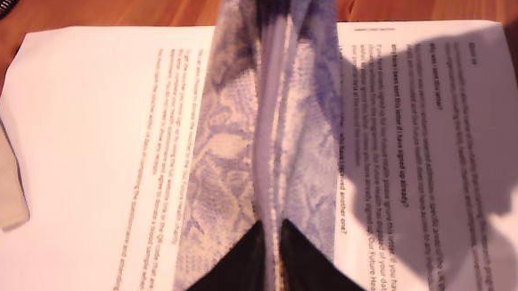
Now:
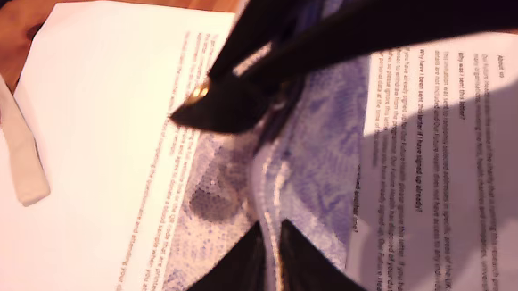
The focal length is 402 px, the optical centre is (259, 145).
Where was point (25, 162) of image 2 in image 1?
[7, 189]
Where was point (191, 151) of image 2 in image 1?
[174, 168]
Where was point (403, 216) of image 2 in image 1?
[390, 212]
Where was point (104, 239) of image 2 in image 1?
[91, 260]
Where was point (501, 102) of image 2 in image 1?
[476, 89]
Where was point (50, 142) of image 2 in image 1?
[32, 167]
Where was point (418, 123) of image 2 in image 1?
[397, 118]
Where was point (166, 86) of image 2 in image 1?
[145, 101]
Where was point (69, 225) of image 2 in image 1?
[54, 249]
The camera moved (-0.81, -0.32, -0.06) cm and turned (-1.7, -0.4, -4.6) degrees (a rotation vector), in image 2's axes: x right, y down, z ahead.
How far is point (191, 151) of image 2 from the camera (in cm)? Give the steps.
Match in image 1: (174, 168)
Lens distortion: small
Without the rotation = (174, 168) rotated by (1.7, 0.4, 4.6) degrees = (176, 149)
Shift in x = 176 - 191 = -15 px
Pixels from centre = 176 - 259 = -83 px
Depth = (focal length × move right - pixels from centre × move ahead) / shift = (402 × (-0.81) - (-83) × (-0.06)) / (-15) = (-325.62 - 4.98) / (-15) = -330.6 / (-15) = 22.0 cm
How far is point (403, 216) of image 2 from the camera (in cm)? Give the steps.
Match in image 1: (390, 212)
Lens distortion: small
Without the rotation = (390, 212) rotated by (1.7, 0.4, 4.6) degrees = (387, 210)
Shift in x = 387 - 403 = -16 px
Pixels from centre = 387 - 259 = 128 px
Depth = (focal length × move right - pixels from centre × move ahead) / shift = (402 × (-0.81) - 128 × (-0.06)) / (-16) = (-325.62 - (-7.68)) / (-16) = -317.94 / (-16) = 19.9 cm
